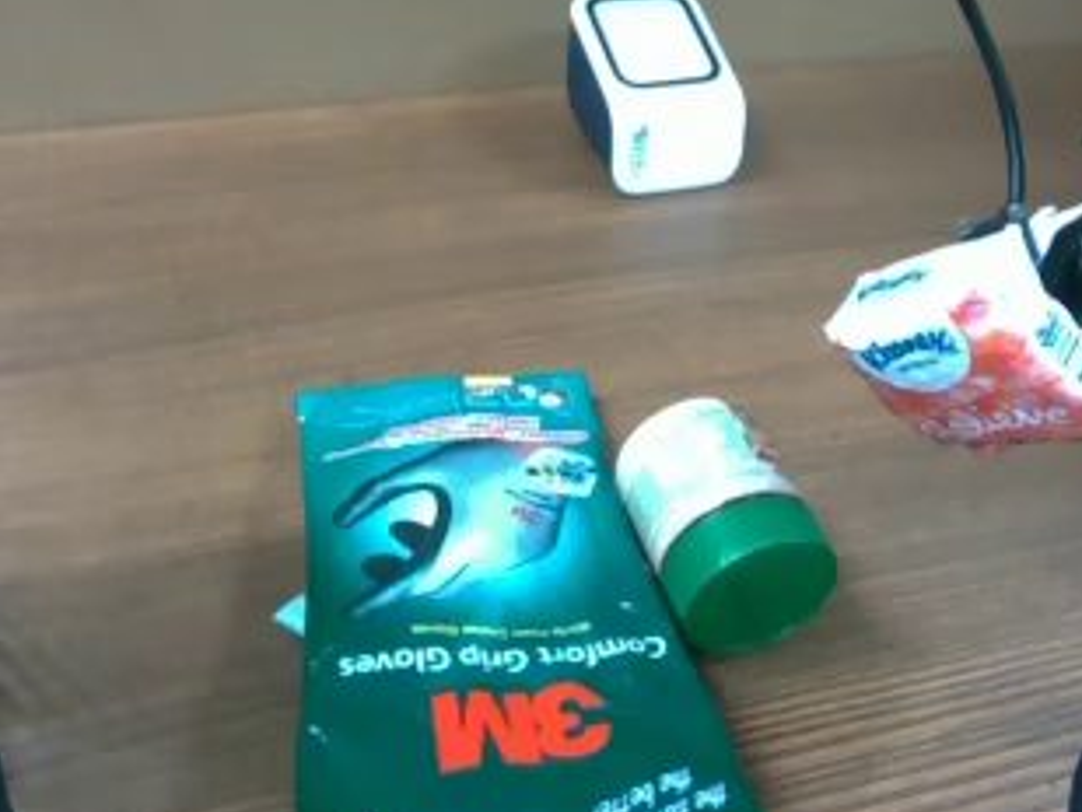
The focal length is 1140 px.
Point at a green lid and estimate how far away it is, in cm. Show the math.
Position in the image: (747, 572)
Endpoints: (674, 611), (824, 536)
Apparent span = √((824 − 674)² + (611 − 536)²) = 168 px
Real span ≈ 6.2 cm
Distance = focal length × real span ÷ apparent span = 1140 × 6.2 ÷ 168 = 42.1 cm
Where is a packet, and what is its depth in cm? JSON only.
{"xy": [530, 810], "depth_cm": 34.0}
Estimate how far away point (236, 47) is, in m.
0.73
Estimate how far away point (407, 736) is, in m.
0.36
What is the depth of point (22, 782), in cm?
39.5
